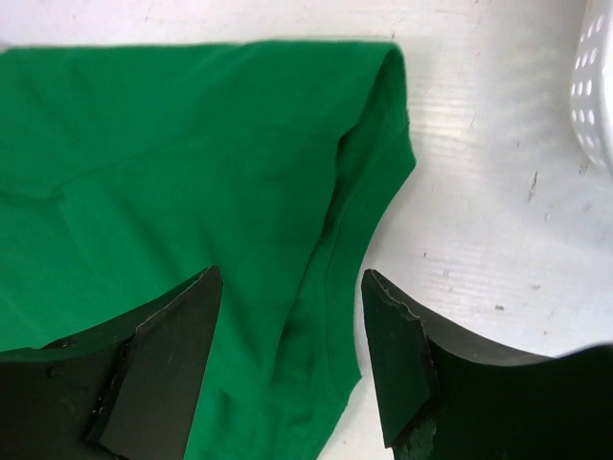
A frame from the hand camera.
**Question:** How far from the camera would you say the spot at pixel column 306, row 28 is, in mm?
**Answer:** 202 mm.

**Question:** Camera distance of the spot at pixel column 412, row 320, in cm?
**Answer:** 9.4 cm.

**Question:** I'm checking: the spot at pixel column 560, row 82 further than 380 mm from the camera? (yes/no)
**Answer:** No.

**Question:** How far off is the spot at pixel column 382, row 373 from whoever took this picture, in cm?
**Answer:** 11.7 cm.

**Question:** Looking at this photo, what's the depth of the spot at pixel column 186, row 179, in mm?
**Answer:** 224 mm.

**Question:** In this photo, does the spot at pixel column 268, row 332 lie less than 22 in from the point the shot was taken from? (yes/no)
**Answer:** Yes.

